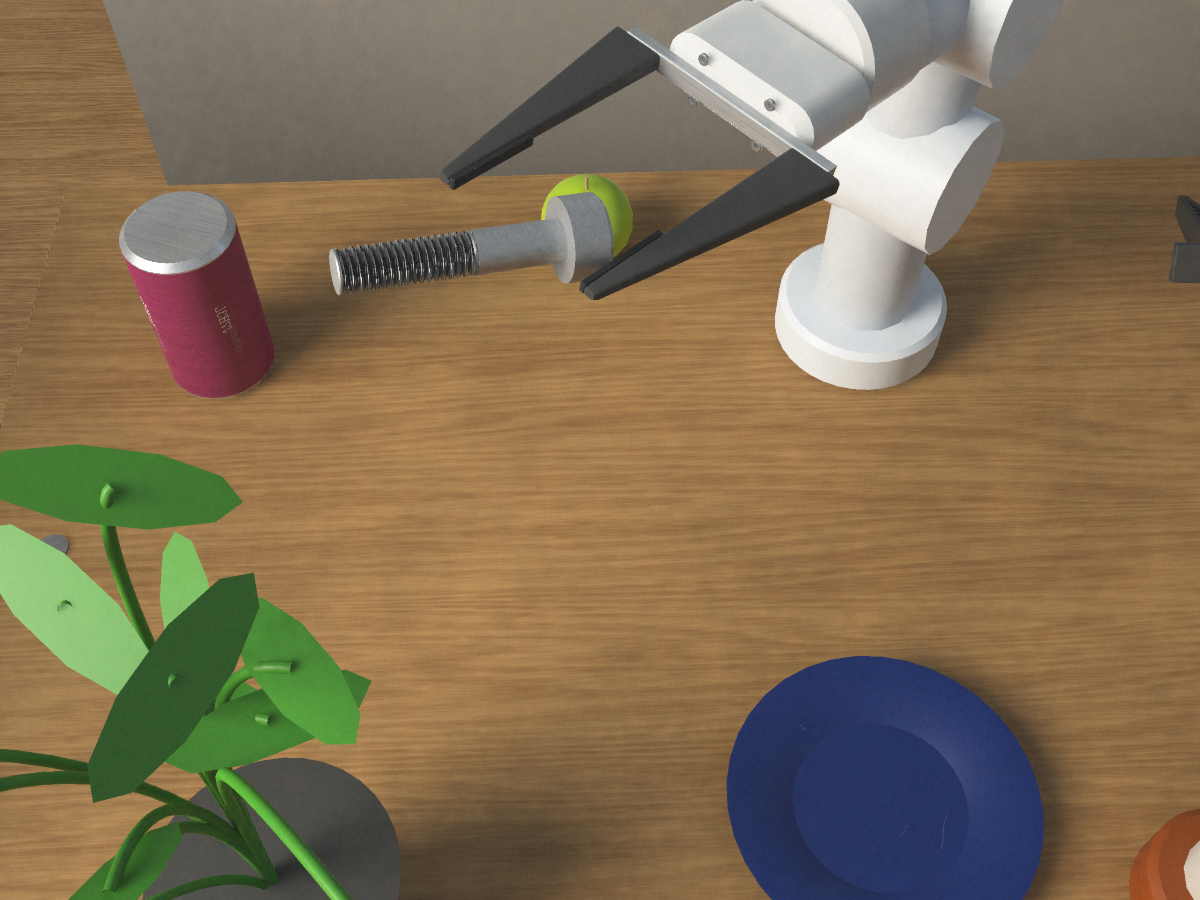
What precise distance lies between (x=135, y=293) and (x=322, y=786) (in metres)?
0.441

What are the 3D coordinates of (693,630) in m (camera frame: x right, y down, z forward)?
(0.053, 0.101, 0.748)

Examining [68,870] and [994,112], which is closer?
[68,870]

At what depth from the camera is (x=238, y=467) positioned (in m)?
0.813

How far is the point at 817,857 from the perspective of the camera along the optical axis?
0.668m

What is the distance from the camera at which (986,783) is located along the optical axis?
0.686m

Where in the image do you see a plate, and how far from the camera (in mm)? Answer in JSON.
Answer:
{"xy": [882, 789], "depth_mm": 689}

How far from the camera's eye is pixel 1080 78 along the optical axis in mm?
1187

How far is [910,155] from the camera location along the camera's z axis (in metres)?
0.712

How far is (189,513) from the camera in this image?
35.7cm

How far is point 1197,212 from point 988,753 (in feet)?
0.972

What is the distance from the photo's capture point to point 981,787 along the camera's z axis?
68.6 cm

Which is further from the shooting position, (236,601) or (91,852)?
(91,852)

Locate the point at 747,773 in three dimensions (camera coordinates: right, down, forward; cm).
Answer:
(7.6, 16.6, 68.5)

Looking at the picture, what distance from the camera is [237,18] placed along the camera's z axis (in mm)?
1101

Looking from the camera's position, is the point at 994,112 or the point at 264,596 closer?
the point at 264,596

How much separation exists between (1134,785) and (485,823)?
1.109ft

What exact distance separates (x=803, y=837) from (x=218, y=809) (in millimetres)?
288
